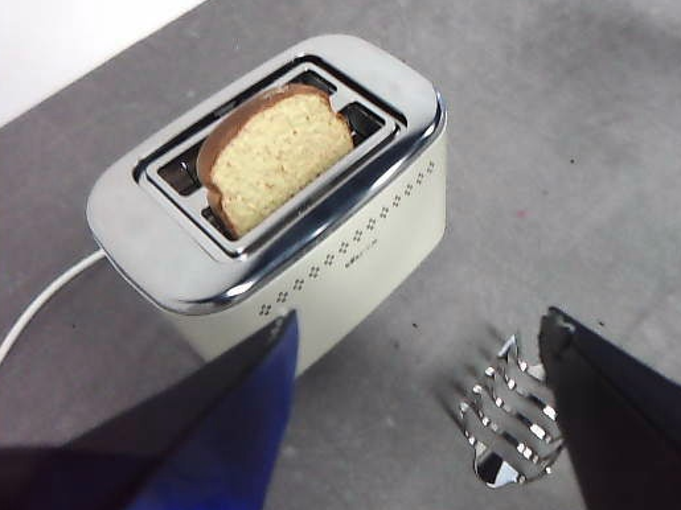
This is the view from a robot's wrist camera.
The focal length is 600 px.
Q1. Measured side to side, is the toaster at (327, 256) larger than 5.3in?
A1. yes

